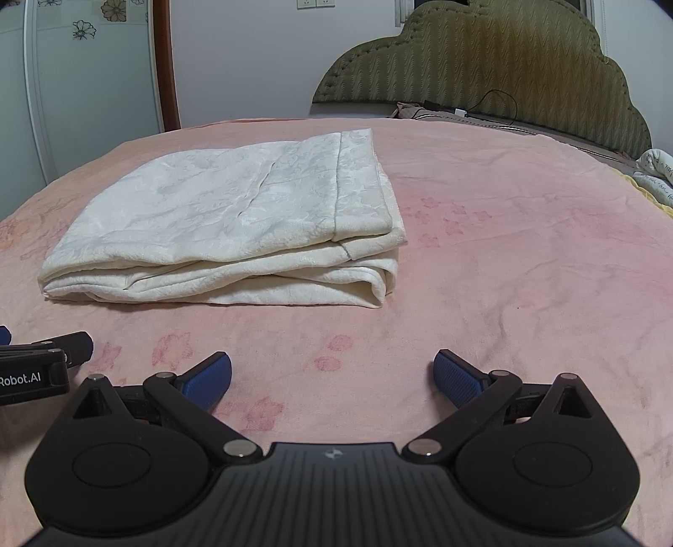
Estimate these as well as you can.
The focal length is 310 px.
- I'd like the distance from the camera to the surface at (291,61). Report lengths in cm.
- 128.6 centimeters
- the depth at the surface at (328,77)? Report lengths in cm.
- 128.9 centimeters
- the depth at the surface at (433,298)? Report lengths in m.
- 0.196 meters
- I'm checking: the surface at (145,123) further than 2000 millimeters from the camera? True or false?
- False
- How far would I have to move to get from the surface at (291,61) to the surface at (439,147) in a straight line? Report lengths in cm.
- 123.3 centimeters
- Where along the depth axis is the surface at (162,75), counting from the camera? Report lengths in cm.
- 126.8 centimeters
